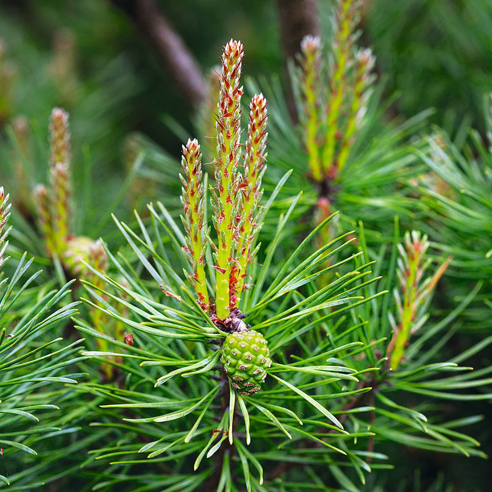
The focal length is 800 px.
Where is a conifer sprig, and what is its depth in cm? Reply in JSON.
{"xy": [228, 173], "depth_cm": 32.6}
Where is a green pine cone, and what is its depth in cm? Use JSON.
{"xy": [245, 361], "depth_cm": 33.4}
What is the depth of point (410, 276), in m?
0.38
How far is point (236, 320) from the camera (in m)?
0.35
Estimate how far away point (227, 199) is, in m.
0.33
